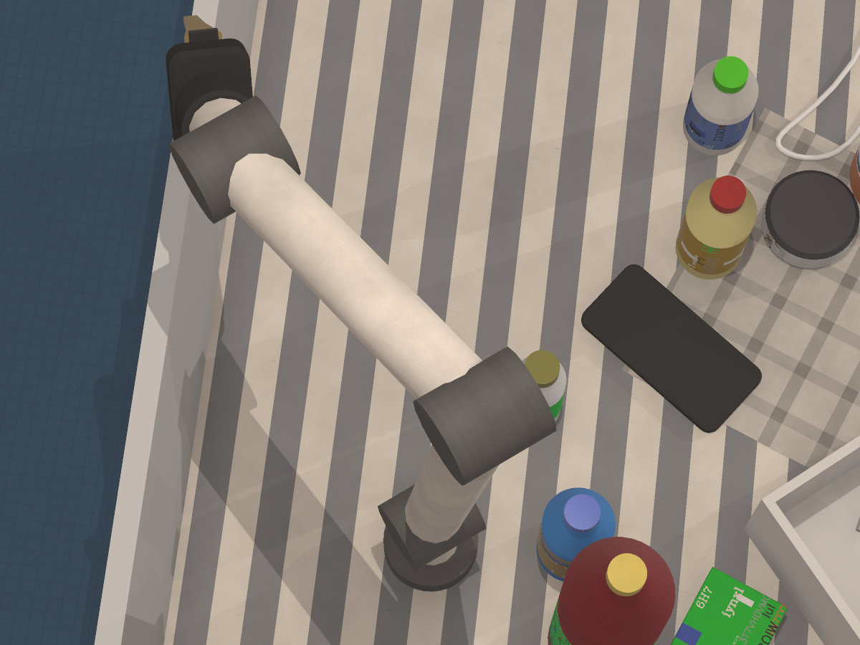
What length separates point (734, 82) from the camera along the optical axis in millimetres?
2233

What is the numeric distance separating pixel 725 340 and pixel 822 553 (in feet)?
0.686

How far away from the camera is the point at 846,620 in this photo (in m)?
2.110

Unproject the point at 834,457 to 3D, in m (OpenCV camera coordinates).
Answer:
(0.339, 0.113, 2.149)

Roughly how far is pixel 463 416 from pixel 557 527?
1.853 ft

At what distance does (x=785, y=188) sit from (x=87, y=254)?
1006mm

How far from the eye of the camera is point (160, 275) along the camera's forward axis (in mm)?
2024

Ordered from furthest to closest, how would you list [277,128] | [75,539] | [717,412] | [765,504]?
1. [75,539]
2. [717,412]
3. [765,504]
4. [277,128]

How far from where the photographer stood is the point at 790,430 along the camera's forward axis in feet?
7.479

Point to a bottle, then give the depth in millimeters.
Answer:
(613, 595), 1946 millimeters

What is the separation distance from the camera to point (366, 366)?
2.294 metres

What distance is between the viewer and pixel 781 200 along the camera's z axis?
2304 millimetres

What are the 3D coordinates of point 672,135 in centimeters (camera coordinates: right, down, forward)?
(22.3, -17.3, 235.9)

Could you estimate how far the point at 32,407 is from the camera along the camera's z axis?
295.3 cm

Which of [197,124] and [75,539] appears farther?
[75,539]

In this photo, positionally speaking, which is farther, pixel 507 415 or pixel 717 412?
pixel 717 412

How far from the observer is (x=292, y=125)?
2.359 metres

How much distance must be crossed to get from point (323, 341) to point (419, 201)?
158 millimetres
